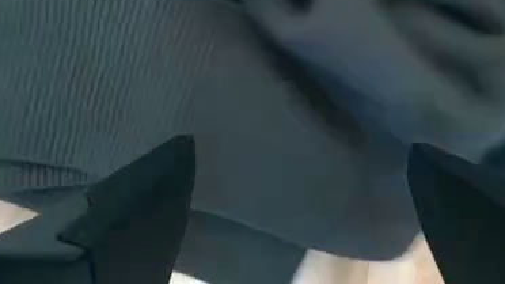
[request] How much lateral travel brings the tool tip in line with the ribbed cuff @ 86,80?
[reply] Left 6.2 cm.
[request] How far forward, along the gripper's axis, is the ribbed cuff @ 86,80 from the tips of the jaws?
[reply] 2.8 cm.
